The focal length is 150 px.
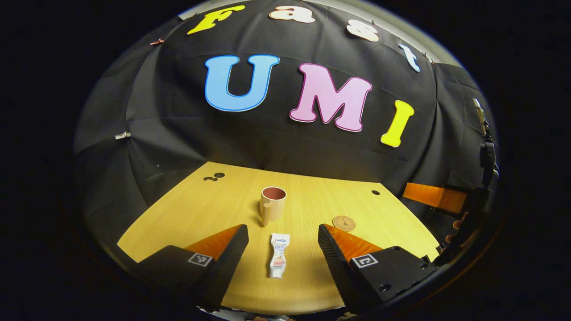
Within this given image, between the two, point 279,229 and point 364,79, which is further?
point 364,79

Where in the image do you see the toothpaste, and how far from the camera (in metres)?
(278, 261), 0.249 metres

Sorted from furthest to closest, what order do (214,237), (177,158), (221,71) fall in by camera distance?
(177,158) > (221,71) > (214,237)

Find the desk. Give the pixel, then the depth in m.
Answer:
[187, 209], 0.374 m

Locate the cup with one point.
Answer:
[272, 205]

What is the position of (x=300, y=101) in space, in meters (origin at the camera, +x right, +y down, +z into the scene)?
(0.073, -0.312, 0.580)

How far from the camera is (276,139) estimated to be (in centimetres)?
68.7

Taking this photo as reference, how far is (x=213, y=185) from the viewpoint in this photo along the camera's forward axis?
552mm

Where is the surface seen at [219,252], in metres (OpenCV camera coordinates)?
(-0.049, 0.076, 0.079)

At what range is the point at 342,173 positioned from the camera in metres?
0.780

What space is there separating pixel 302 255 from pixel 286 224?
131 millimetres

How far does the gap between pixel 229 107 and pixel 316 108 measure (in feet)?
1.306

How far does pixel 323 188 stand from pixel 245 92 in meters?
0.634

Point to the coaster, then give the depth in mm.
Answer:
(343,223), 443 mm

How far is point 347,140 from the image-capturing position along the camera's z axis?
2.216ft

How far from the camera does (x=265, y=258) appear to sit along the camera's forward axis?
27.5cm

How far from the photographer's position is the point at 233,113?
0.607 m

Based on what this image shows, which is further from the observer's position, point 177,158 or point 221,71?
point 177,158

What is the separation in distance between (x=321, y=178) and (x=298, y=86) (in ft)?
1.879

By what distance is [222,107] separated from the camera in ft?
1.851

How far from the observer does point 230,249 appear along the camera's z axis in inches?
3.47
